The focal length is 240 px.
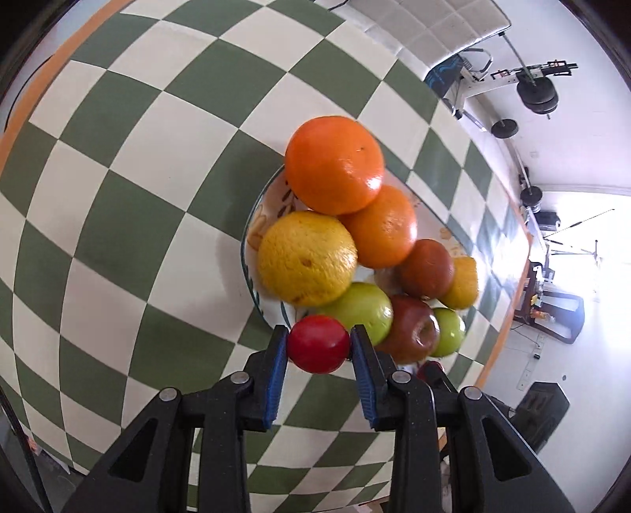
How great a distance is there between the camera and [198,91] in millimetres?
134

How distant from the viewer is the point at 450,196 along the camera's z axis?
0.838 ft

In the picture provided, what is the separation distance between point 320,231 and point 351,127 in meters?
0.062

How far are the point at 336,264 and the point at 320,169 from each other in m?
0.051

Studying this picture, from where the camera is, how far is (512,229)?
0.350m

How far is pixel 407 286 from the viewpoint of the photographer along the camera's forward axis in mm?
198

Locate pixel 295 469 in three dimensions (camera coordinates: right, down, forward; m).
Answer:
(-0.028, 0.254, 0.227)

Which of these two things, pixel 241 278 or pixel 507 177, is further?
pixel 507 177

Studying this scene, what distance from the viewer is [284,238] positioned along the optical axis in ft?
0.426

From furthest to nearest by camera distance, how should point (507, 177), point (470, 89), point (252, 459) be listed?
point (507, 177) → point (470, 89) → point (252, 459)

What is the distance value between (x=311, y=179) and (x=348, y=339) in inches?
3.27

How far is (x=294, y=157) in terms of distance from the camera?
0.392 feet

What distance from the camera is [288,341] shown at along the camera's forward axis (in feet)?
0.376

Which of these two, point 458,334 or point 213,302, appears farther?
point 458,334

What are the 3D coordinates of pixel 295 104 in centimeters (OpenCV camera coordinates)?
(-1.9, -13.6, 16.7)

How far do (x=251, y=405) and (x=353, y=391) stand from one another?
20.1cm

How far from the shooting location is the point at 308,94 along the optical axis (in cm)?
17.0

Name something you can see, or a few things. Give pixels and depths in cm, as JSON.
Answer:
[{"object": "patterned plate", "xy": [252, 252], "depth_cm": 14.8}, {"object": "brown fruit", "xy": [426, 268], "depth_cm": 18.6}, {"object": "red apple", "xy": [412, 329], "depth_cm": 17.7}, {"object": "checkered bench", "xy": [118, 205], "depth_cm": 12.7}, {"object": "large yellow citrus", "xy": [305, 263], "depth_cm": 12.5}, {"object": "green apple", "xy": [361, 311], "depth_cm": 15.2}]
